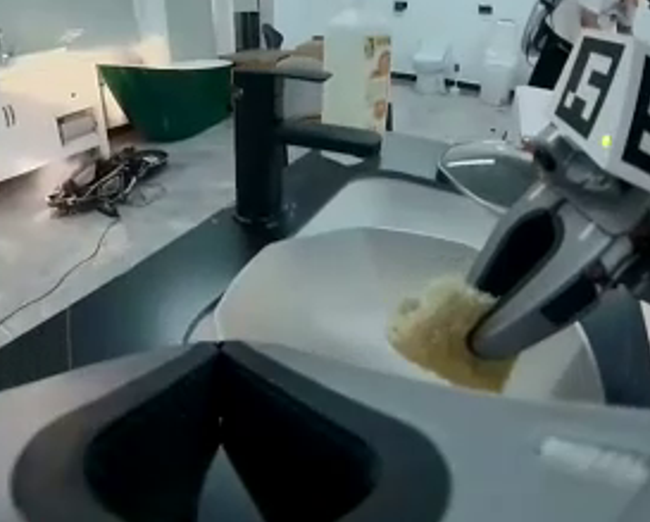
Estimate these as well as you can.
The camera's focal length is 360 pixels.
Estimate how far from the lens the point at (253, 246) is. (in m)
0.39 m
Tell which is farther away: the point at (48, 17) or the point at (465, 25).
The point at (465, 25)
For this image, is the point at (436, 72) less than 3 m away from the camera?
No
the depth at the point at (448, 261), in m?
0.42 m
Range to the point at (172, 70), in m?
1.97 m
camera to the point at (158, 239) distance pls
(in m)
1.54 m
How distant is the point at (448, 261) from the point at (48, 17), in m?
2.79 m
